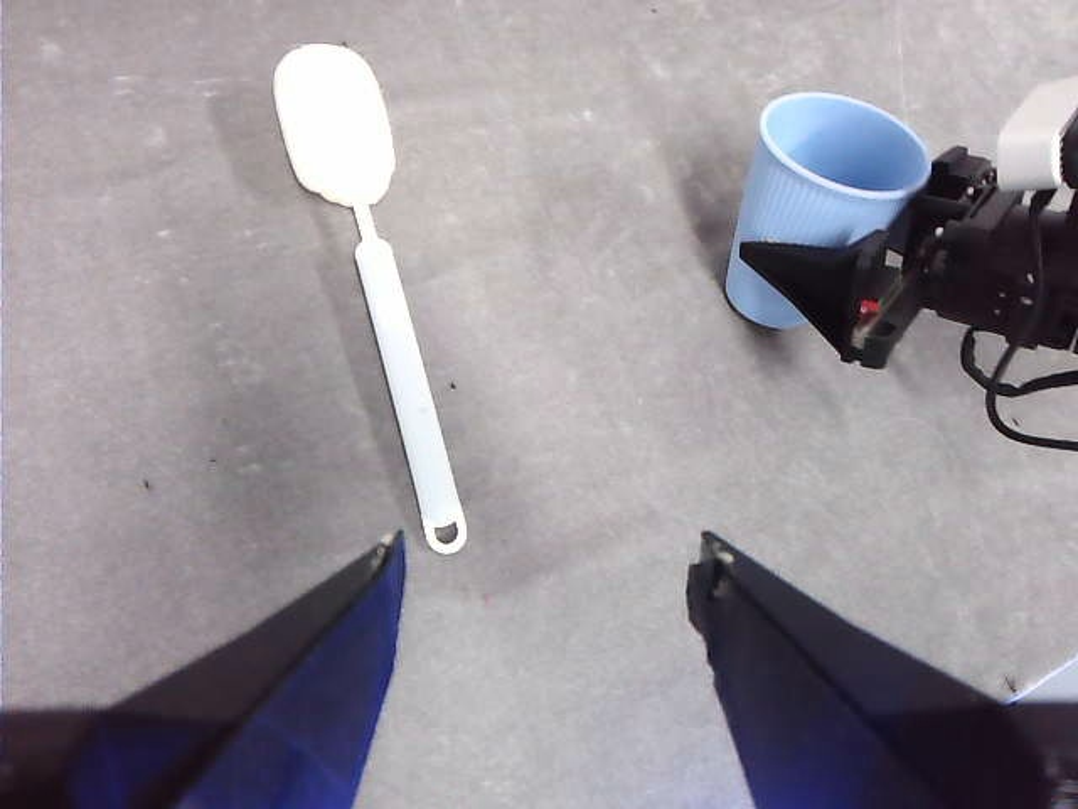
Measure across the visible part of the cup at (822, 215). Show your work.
Physical size ≈ 7.3 cm
Edges: (743, 197), (886, 230)
Size in pixels = √((886 − 743)² + (230 − 197)²) = 147 px
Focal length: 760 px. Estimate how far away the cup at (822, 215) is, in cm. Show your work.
Distance = focal length × physical size / size in pixels = 760 × 7.3 / 147 = 37.7 cm
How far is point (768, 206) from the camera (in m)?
0.391
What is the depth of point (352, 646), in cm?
10.3
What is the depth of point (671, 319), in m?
0.447
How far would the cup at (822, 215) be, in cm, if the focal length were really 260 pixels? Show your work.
Distance = focal length × physical size / size in pixels = 260 × 7.3 / 147 = 12.9 cm
